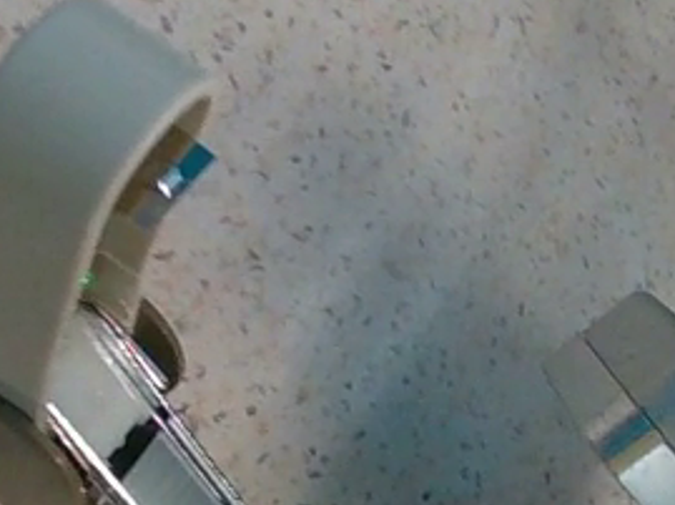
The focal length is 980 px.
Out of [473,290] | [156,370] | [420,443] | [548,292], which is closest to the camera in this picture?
[156,370]

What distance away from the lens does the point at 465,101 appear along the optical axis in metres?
0.25

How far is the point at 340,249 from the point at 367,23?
0.06m

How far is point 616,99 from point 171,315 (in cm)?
18.6

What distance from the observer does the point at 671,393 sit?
0.15 m

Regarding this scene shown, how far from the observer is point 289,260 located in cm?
19.4

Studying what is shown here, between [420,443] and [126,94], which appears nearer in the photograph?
[126,94]

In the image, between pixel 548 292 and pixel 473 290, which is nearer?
pixel 473 290

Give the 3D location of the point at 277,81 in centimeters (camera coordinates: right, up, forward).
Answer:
(-1.2, 3.5, 19.9)

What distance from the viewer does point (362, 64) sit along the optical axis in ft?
0.72

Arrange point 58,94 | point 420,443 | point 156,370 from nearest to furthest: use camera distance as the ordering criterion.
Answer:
point 58,94 < point 156,370 < point 420,443

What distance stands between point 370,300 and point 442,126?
53 mm

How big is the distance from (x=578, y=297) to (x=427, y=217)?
0.217 ft

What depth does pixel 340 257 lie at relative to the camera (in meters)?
0.20

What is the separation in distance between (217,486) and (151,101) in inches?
3.23

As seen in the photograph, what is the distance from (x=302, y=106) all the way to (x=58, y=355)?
0.341 ft

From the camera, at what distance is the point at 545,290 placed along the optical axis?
0.850 ft

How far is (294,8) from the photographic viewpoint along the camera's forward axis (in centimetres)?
20.7

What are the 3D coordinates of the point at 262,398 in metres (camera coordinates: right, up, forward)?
(-0.014, -0.027, 0.183)

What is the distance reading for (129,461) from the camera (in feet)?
0.46

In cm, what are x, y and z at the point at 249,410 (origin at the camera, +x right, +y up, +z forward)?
(-1.6, -2.9, 18.0)

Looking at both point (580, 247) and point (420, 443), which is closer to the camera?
point (420, 443)

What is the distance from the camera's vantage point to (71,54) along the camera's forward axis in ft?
0.29
